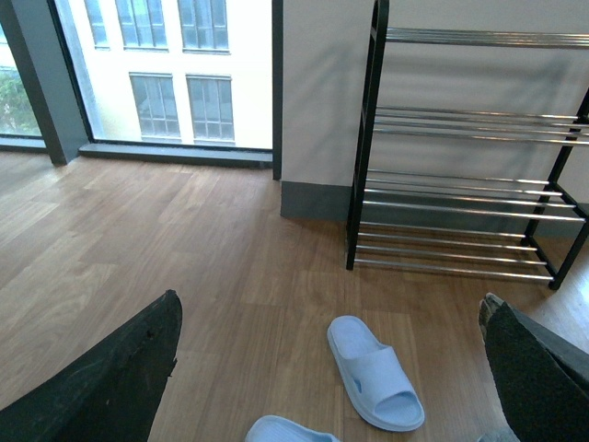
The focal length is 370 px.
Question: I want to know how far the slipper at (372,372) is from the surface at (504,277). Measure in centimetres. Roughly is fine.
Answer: 46

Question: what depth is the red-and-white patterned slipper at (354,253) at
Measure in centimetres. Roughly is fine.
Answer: Not in frame

